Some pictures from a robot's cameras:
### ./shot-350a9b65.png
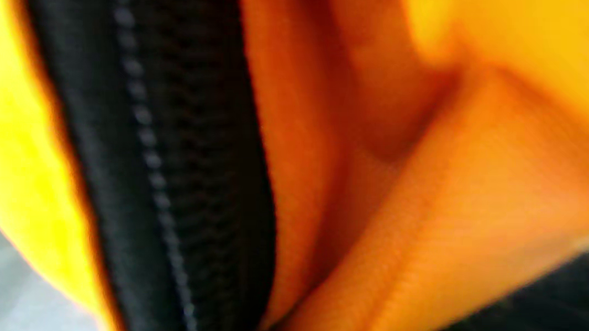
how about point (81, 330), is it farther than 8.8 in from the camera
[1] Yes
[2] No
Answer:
1
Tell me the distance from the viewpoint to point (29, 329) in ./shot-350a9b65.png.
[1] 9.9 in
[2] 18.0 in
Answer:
2
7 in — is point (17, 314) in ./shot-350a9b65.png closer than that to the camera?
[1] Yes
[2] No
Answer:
2
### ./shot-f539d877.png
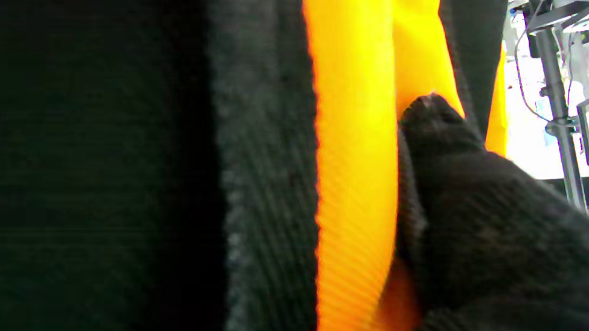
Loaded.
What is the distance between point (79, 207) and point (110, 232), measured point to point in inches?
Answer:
0.3 in.
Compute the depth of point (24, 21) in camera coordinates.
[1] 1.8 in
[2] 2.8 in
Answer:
2
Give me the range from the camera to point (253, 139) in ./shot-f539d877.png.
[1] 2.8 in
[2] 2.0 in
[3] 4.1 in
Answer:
1
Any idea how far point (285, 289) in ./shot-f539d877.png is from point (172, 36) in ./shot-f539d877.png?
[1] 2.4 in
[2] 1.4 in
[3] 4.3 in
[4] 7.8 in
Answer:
1
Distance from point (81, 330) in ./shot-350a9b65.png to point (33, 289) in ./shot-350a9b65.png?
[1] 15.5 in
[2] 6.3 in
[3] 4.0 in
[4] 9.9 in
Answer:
3
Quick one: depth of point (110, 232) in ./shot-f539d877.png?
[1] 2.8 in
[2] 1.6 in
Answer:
1
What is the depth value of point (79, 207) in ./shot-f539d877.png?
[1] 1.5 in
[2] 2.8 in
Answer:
2
